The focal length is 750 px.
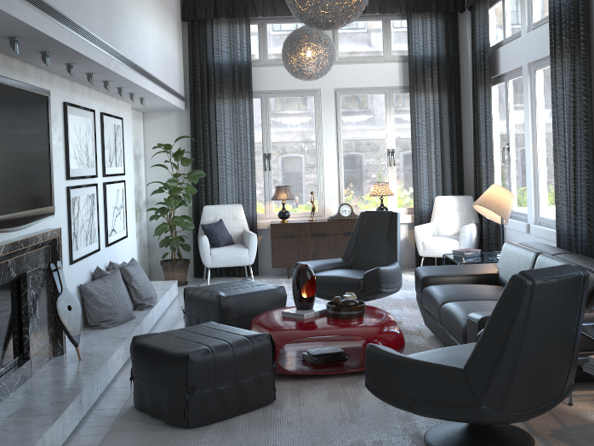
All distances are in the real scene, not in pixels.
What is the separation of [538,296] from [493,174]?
5.08m

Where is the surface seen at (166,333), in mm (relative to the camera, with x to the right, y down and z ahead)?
(-698, 586, 4107)

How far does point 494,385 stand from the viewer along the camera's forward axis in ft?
9.63

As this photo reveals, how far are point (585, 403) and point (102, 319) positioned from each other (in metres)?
3.20

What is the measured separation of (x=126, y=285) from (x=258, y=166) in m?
2.89

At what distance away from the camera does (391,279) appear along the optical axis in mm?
5815

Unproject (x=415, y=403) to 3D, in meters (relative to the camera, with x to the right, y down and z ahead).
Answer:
(0.49, 0.73, 3.13)

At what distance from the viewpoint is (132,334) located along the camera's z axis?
5.20 metres

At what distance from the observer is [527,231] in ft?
23.0

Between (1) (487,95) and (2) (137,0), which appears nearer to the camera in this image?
(2) (137,0)

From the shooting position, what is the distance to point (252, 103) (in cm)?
838

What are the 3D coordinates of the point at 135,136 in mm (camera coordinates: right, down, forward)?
(-1731, -929, 8085)

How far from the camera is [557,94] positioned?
5805mm

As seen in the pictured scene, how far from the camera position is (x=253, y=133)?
840 centimetres

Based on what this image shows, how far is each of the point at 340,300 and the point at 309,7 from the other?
1.78m

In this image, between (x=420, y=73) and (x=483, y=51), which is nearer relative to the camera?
(x=483, y=51)

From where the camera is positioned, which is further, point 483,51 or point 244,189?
point 244,189

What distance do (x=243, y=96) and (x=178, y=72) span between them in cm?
81

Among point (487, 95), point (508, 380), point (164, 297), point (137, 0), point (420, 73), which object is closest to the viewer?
point (508, 380)

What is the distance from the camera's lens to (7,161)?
143 inches

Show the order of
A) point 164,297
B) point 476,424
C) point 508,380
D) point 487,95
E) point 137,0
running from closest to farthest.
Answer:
1. point 508,380
2. point 476,424
3. point 137,0
4. point 164,297
5. point 487,95

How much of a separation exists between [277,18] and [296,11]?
4.39m

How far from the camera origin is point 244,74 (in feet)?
27.5
